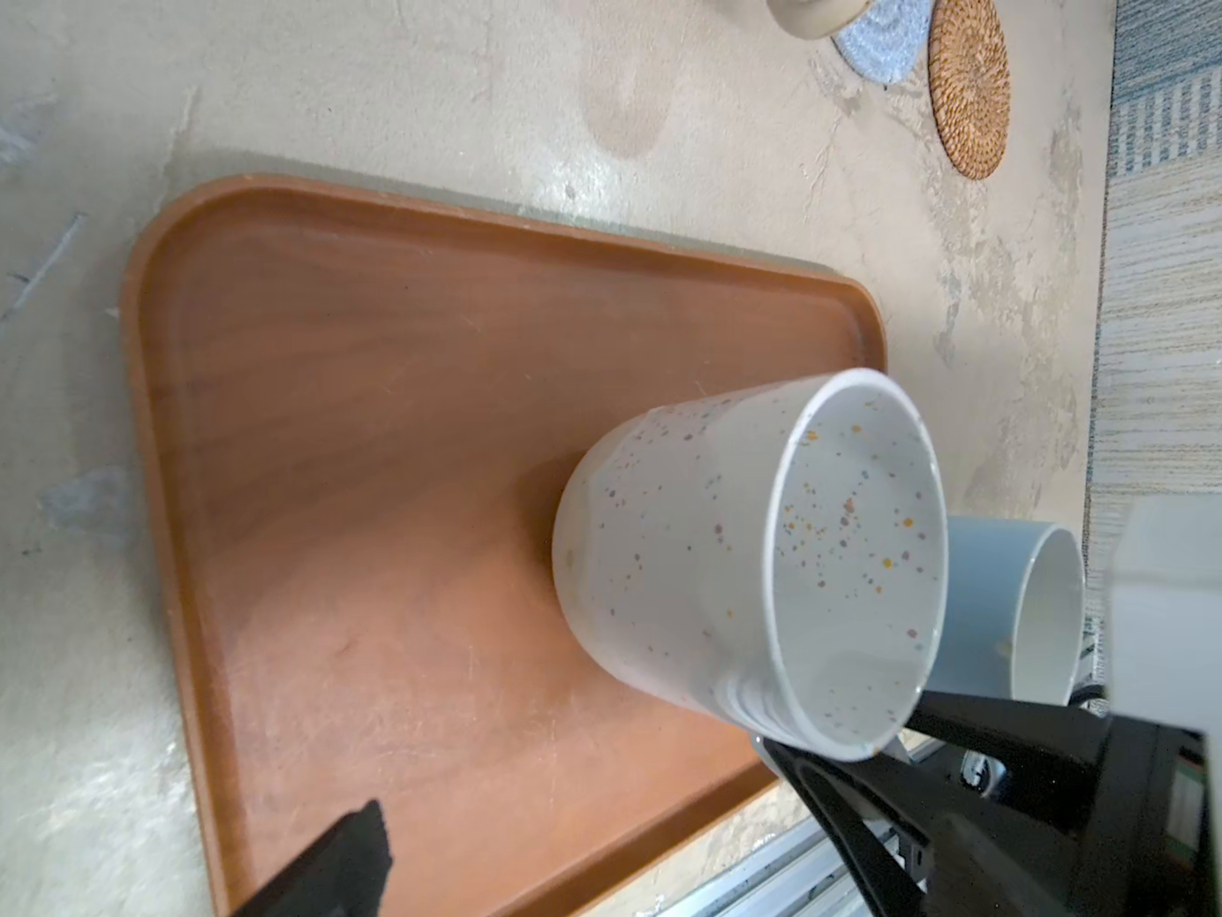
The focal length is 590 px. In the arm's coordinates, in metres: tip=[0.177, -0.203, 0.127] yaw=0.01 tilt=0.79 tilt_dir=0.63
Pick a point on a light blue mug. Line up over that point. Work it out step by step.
Light blue mug: at (1014, 568)
Where the gripper would land: (410, 680)
Offset right in the image ≈ 0.181 m
Offset up in the image ≈ 0.027 m
Image right, in the arm's axes = (cos(yaw), sin(yaw)) = (cos(0.01), sin(0.01)) = (1.000, 0.010)
Image up, in the arm's axes = (-sin(yaw), cos(yaw)) = (-0.010, 1.000)
Move = offset right × image right + offset up × image up = 0.181 × (1.000, 0.010) + 0.027 × (-0.010, 1.000) = (0.181, 0.029) m
Goal = tip + move = (0.177, -0.203) + (0.181, 0.029) = (0.358, -0.174) m
Distance to move = √(0.181² + 0.029²) = 0.183 m
Lined up before the move (within 0.02 m)? 0.183 ≥ 0.02, so no
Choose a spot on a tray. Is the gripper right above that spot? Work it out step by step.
Tray: at (389, 359)
Where the gripper would land: (410, 680)
Offset right in the image ≈ -0.005 m
Offset up in the image ≈ 0.089 m
Image right, in the arm's axes = (cos(yaw), sin(yaw)) = (cos(0.01), sin(0.01)) = (1.000, 0.010)
Image up, in the arm's axes = (-sin(yaw), cos(yaw)) = (-0.010, 1.000)
Move = offset right × image right + offset up × image up = -0.005 × (1.000, 0.010) + 0.089 × (-0.010, 1.000) = (-0.006, 0.089) m
Goal = tip + move = (0.177, -0.203) + (-0.006, 0.089) = (0.171, -0.114) m
Distance to move = √((-0.006)² + 0.089²) = 0.089 m
Lined up (within 0.02 m)? 0.089 ≥ 0.02, so no
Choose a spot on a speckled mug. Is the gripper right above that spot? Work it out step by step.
Speckled mug: at (749, 535)
Where the gripper would land: (410, 680)
Offset right in the image ≈ 0.035 m
Offset up in the image ≈ 0.045 m
Image right, in the arm's axes = (cos(yaw), sin(yaw)) = (cos(0.01), sin(0.01)) = (1.000, 0.010)
Image up, in the arm's axes = (-sin(yaw), cos(yaw)) = (-0.010, 1.000)
Move = offset right × image right + offset up × image up = 0.035 × (1.000, 0.010) + 0.045 × (-0.010, 1.000) = (0.035, 0.045) m
Goal = tip + move = (0.177, -0.203) + (0.035, 0.045) = (0.212, -0.158) m
Distance to move = √(0.035² + 0.045²) = 0.057 m
Lined up (within 0.02 m)? 0.057 ≥ 0.02, so no
